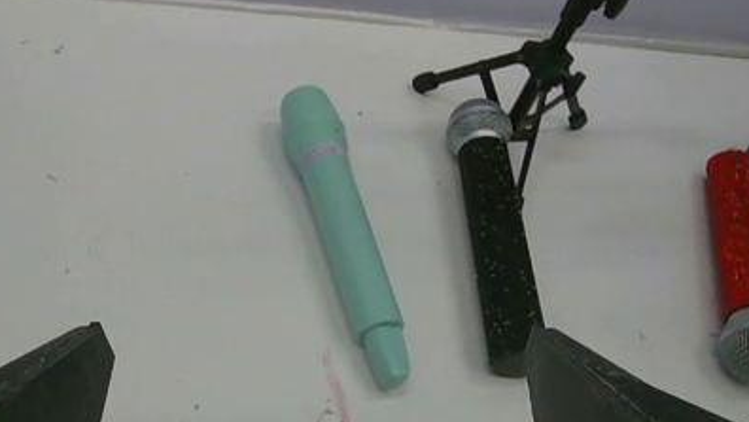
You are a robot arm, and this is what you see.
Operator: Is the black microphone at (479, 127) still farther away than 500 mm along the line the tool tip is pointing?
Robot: No.
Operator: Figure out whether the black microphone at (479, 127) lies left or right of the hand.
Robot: Right.
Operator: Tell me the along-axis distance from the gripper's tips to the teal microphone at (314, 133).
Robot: 317 mm.
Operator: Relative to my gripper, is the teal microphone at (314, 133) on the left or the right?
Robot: Left.
